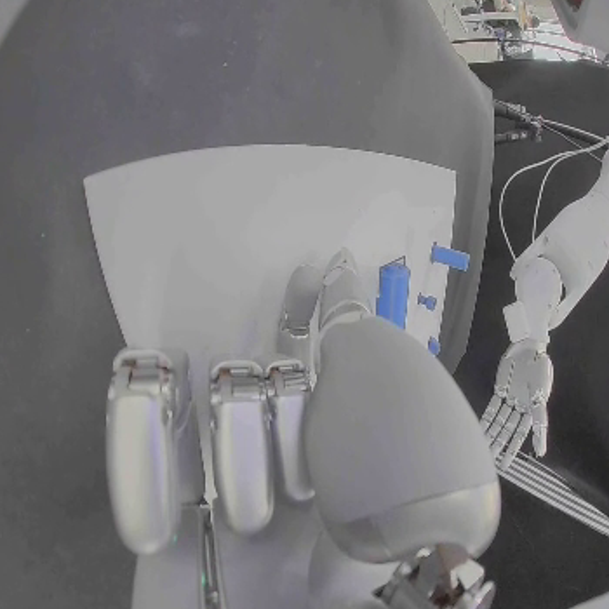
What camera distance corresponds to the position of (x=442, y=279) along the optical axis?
31.8cm

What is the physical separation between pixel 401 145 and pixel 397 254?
0.084m

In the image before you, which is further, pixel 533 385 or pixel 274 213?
pixel 533 385

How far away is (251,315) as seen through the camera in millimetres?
123

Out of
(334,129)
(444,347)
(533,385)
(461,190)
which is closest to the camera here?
(334,129)

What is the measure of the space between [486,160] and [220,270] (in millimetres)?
672

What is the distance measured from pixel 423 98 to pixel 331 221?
0.186 meters

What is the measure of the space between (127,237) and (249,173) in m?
0.060

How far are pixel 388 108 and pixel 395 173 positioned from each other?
4.6cm

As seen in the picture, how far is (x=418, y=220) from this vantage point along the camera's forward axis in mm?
226

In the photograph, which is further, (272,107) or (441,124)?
(441,124)

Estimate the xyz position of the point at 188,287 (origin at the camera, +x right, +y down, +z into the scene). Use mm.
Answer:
(-52, -6, 99)

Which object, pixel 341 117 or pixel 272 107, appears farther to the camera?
pixel 341 117

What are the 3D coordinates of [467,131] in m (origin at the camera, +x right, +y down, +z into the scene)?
(0.279, -0.257, 0.314)

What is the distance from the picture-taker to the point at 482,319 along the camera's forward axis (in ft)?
2.383

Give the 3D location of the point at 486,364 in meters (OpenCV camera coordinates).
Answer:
(0.736, 0.187, 0.756)

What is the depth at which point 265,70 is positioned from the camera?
0.100m

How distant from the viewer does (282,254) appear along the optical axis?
0.129 m

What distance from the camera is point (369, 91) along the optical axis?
149 millimetres

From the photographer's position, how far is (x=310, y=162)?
130 millimetres

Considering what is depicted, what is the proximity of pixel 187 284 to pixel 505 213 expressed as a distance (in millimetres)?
909

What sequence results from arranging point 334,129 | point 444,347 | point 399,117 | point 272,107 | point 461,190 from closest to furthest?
point 272,107, point 334,129, point 399,117, point 461,190, point 444,347

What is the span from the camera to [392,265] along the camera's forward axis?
0.549ft
